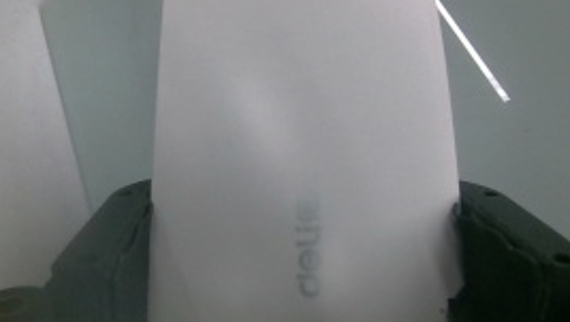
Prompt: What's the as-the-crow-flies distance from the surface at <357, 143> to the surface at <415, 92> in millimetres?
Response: 15 millimeters.

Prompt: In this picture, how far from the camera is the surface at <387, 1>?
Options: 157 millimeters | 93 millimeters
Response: 93 millimeters

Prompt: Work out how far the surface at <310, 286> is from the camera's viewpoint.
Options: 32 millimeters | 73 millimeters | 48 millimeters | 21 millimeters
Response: 73 millimeters

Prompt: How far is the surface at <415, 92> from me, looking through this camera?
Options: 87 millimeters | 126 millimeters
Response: 87 millimeters

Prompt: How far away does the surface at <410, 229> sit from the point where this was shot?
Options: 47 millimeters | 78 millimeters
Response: 78 millimeters

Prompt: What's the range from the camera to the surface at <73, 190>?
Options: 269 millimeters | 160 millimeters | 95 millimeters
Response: 160 millimeters

